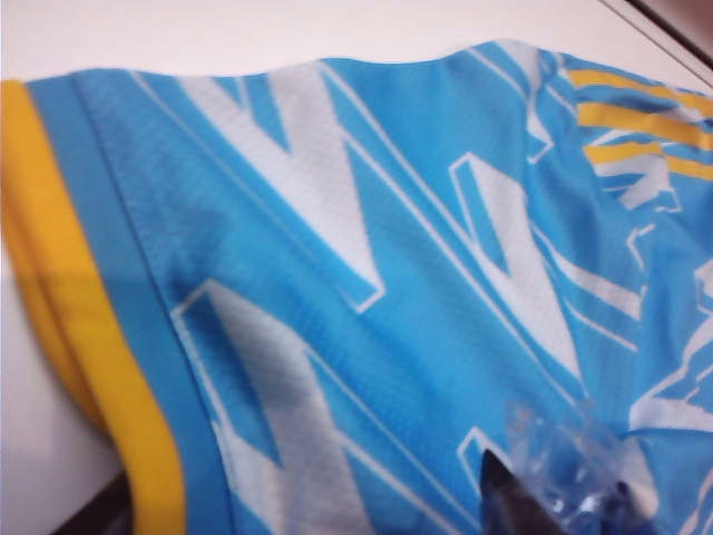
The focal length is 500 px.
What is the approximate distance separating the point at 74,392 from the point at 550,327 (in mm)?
143

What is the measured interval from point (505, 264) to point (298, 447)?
9.5 centimetres

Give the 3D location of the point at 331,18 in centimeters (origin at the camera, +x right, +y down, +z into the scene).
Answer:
(-1.1, -8.2, 16.7)

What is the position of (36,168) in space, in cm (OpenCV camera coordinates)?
(-7.0, -2.1, 10.7)

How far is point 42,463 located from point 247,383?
0.04 metres

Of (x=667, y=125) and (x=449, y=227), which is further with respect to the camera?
(x=667, y=125)

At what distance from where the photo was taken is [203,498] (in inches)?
4.01

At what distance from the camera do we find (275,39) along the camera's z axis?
6.01 inches

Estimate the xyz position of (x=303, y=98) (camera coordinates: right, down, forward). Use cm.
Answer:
(-1.8, -5.0, 14.9)

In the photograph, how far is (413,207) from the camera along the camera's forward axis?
15.9cm

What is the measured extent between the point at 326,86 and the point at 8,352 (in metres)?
0.11

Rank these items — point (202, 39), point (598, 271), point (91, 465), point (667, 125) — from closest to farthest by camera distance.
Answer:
point (91, 465)
point (202, 39)
point (598, 271)
point (667, 125)

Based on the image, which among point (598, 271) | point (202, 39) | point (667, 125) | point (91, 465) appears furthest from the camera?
point (667, 125)

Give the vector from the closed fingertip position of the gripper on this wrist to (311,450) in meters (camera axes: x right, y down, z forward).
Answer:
(-0.003, 0.004, 0.021)

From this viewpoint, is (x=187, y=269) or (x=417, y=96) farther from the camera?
(x=417, y=96)

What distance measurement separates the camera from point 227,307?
0.380ft

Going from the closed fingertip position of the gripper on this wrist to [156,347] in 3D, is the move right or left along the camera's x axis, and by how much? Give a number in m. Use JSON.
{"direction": "left", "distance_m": 0.035}

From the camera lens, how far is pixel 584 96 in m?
0.23

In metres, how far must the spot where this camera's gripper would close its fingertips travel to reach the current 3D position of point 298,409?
0.02

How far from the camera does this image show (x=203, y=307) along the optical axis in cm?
11.5

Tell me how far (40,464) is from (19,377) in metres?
0.02

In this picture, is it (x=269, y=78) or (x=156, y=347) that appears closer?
(x=156, y=347)

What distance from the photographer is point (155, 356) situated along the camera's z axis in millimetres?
107

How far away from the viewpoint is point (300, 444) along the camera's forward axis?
0.378ft

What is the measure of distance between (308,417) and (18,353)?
6.1 centimetres

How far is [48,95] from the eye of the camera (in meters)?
0.11
